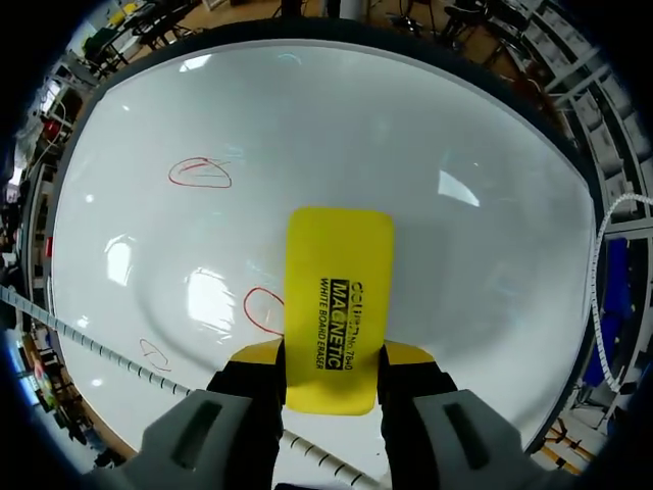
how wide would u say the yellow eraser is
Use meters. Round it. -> 0.04 metres
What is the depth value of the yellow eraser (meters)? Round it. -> 0.09 metres
